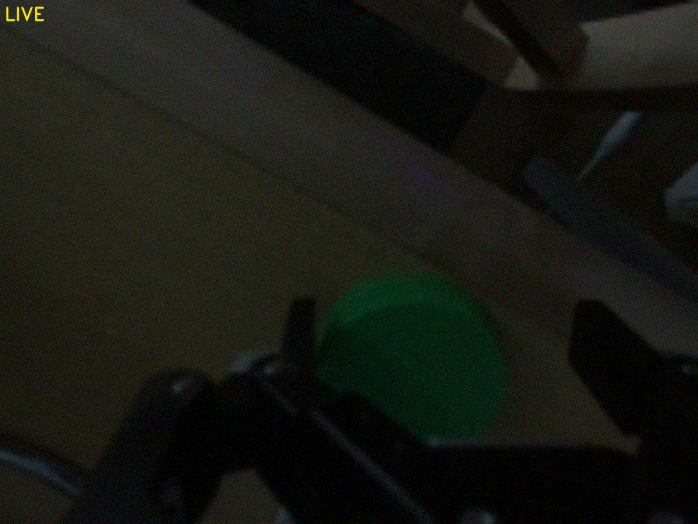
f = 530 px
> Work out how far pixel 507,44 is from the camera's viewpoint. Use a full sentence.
In this image, the depth of pixel 507,44 is roughly 0.443 meters.
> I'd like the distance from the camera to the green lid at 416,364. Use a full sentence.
The distance between the lens and the green lid at 416,364 is 0.159 meters.
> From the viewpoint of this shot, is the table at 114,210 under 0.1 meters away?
nope
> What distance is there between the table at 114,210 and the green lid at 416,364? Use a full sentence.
The estimated distance from the green lid at 416,364 to the table at 114,210 is 0.102 meters.
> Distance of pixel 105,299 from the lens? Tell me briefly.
The camera is separated from pixel 105,299 by 0.174 meters.
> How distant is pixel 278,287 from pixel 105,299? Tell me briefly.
The distance from pixel 105,299 to pixel 278,287 is 0.057 meters.
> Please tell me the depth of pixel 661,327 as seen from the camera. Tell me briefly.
The depth of pixel 661,327 is 0.178 meters.
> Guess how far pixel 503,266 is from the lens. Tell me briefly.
Along the camera's viewing axis, pixel 503,266 is 0.168 meters out.
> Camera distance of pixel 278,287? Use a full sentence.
Relative to the camera, pixel 278,287 sits at a depth of 0.170 meters.
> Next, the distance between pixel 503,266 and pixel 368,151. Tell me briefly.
As the crow flies, pixel 503,266 to pixel 368,151 is 0.055 meters.
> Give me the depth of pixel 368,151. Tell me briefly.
The picture puts pixel 368,151 at a depth of 0.156 meters.
